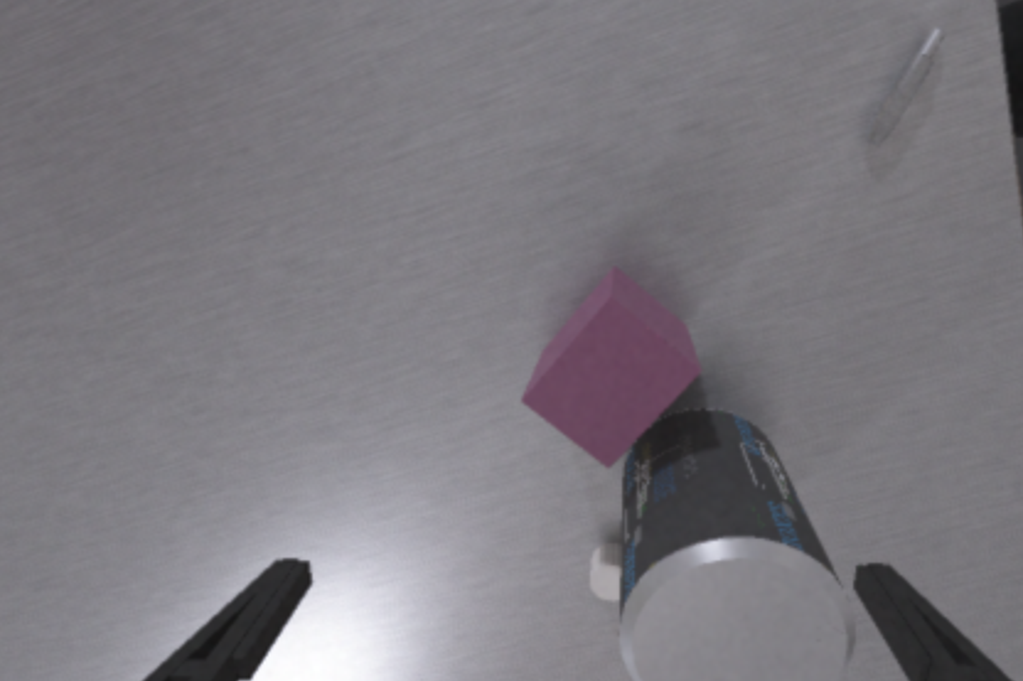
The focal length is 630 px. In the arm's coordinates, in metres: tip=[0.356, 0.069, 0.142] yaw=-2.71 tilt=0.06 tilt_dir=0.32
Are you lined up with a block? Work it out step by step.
Block: at (613, 370)
Spot straight below the gripper: (605, 378)
Gap right in the picture ~ 0.003 m
Gap up in the picture ~ 0.003 m
Picture right, in the arm's axes = (cos(yaw), sin(yaw)) = (cos(-2.71), sin(-2.71)) = (-0.908, -0.418)
Picture up, in the arm's axes = (-sin(yaw), cos(yaw)) = (0.418, -0.908)
Move = gap right * picture right + gap up * picture up = 0.003 * (-0.908, -0.418) + 0.003 * (0.418, -0.908) = (-0.001, -0.004) m
Target = tip + move = (0.356, 0.069) + (-0.001, -0.004) = (0.355, 0.065) m
Distance to move = sqrt((-0.001)**2 + (-0.004)**2) = 0.004 m
Lined up (within 0.02 m)? 0.004 < 0.02, so yes
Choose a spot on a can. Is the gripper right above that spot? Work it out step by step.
Can: at (724, 578)
Spot straight below the gripper: (605, 378)
Gap right in the picture ~ 0.039 m
Gap up in the picture ~ -0.045 m
Picture right, in the arm's axes = (cos(yaw), sin(yaw)) = (cos(-2.71), sin(-2.71)) = (-0.908, -0.418)
Picture up, in the arm's axes = (-sin(yaw), cos(yaw)) = (0.418, -0.908)
Move = gap right * picture right + gap up * picture up = 0.039 * (-0.908, -0.418) + (-0.045) * (0.418, -0.908) = (-0.054, 0.025) m
Target = tip + move = (0.356, 0.069) + (-0.054, 0.025) = (0.302, 0.094) m
Distance to move = sqrt((-0.054)**2 + 0.025**2) = 0.060 m
Lined up (within 0.02 m)? 0.060 >= 0.02, so no
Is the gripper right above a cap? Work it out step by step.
Cap: at (606, 571)
Spot straight below the gripper: (605, 378)
Gap right in the picture ~ 0.001 m
Gap up in the picture ~ -0.114 m
Picture right, in the arm's axes = (cos(yaw), sin(yaw)) = (cos(-2.71), sin(-2.71)) = (-0.908, -0.418)
Picture up, in the arm's axes = (-sin(yaw), cos(yaw)) = (0.418, -0.908)
Move = gap right * picture right + gap up * picture up = 0.001 * (-0.908, -0.418) + (-0.114) * (0.418, -0.908) = (-0.049, 0.103) m
Target = tip + move = (0.356, 0.069) + (-0.049, 0.103) = (0.307, 0.172) m
Distance to move = sqrt((-0.049)**2 + 0.103**2) = 0.114 m
Lined up (within 0.02 m)? 0.114 >= 0.02, so no
